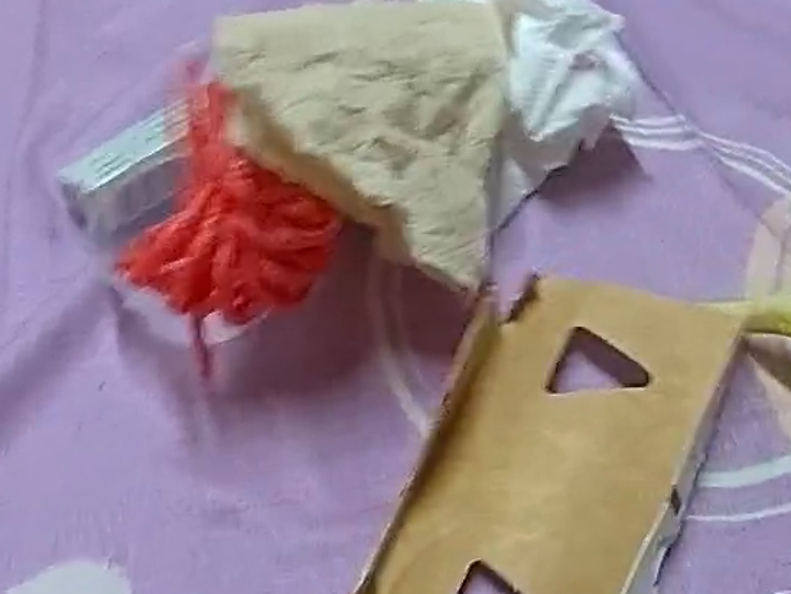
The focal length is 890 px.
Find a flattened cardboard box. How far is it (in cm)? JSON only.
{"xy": [546, 531], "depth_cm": 18.0}
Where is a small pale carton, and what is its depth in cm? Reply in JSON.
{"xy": [120, 169], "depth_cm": 23.2}
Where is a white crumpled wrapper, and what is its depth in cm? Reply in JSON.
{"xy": [546, 68], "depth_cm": 23.5}
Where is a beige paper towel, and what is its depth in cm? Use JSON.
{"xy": [387, 126], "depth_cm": 18.8}
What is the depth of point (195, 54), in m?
0.31
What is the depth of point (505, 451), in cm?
19.4
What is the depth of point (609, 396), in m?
0.20
